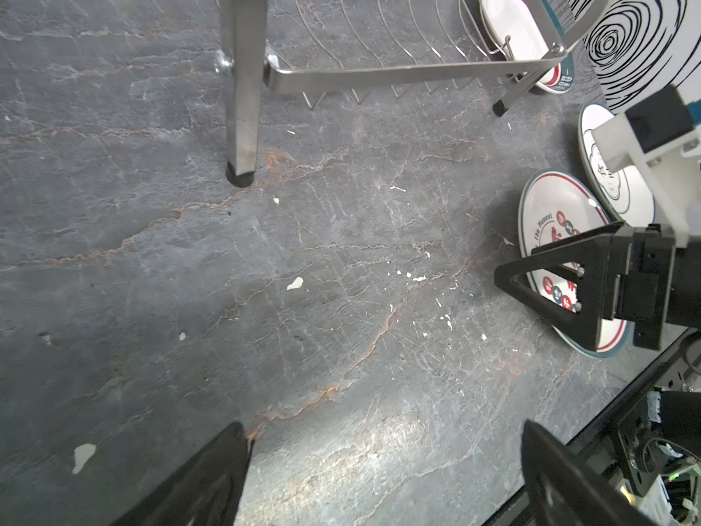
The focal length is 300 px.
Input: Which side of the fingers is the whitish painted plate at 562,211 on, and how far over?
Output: Right 8.6 inches.
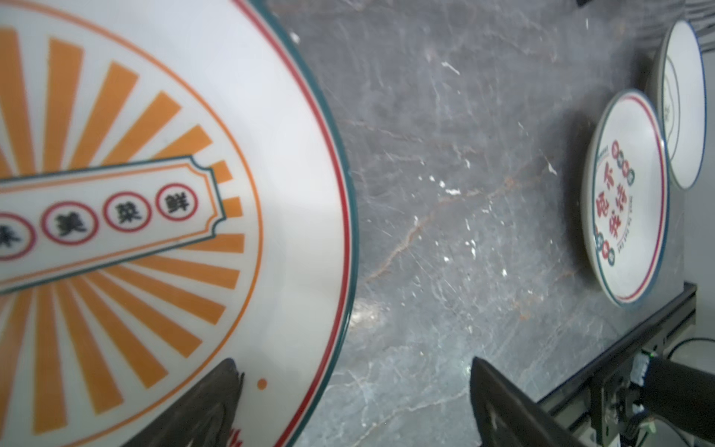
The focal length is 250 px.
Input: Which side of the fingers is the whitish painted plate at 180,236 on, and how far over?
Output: Left 2.5 inches.
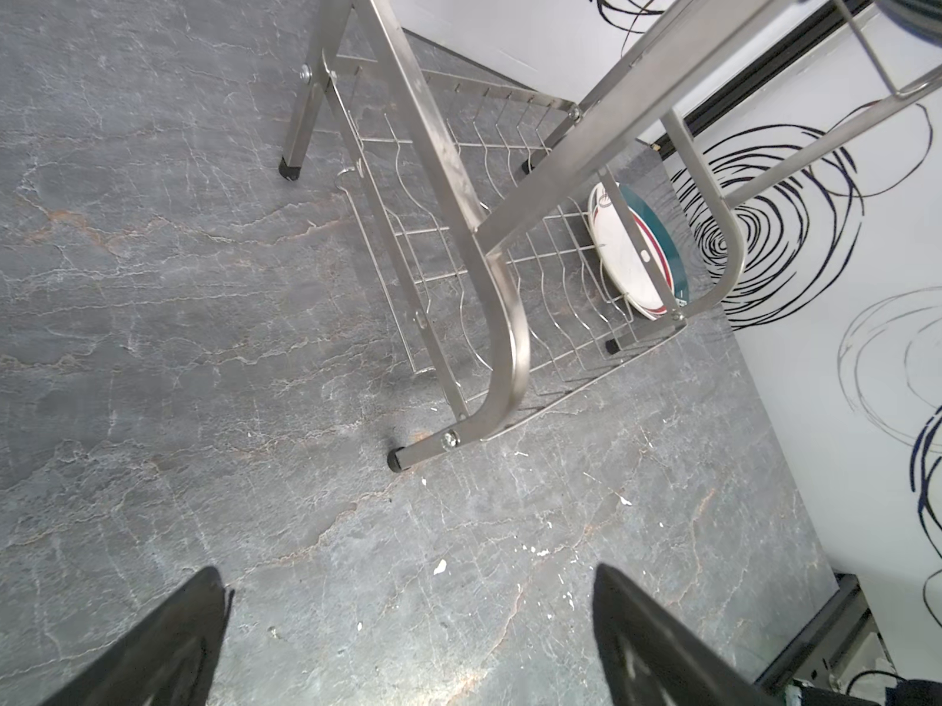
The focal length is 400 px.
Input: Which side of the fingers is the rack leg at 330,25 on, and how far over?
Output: Left 1.6 inches.
